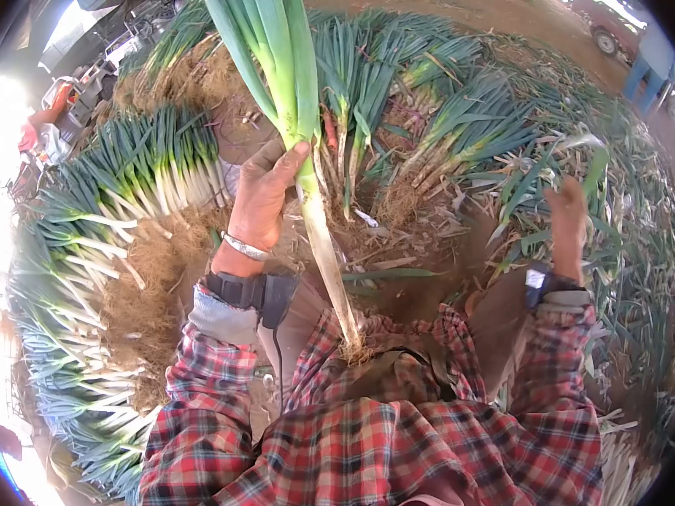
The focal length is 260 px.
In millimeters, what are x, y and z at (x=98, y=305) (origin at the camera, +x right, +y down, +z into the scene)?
(-876, 197, 634)

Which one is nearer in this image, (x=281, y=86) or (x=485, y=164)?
(x=281, y=86)

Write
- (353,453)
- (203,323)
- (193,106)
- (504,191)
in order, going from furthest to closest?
1. (193,106)
2. (504,191)
3. (203,323)
4. (353,453)

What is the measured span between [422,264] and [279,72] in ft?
2.569

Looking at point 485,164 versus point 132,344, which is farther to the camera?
point 485,164

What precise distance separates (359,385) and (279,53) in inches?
16.57

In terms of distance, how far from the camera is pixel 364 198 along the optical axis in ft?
3.209

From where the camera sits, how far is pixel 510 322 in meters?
0.383

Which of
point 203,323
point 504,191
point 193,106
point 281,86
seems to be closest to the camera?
point 281,86

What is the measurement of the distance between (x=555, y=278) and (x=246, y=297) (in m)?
0.398

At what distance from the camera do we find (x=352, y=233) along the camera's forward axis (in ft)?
3.074

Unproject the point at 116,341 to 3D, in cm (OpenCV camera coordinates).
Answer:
(-79.3, 32.2, 63.9)

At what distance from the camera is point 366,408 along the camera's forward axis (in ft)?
0.695

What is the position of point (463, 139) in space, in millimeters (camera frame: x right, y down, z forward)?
(526, -468, 918)

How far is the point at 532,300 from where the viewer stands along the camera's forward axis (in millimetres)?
295

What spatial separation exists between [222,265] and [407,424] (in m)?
0.252

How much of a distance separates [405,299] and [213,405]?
0.732 m

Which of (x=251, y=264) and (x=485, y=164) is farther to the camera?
(x=485, y=164)

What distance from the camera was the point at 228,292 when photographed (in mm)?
249

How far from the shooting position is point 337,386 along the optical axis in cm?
34.5

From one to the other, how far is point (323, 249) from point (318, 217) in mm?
42

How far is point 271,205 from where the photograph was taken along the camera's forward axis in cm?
24.7

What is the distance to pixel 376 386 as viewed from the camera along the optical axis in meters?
0.327
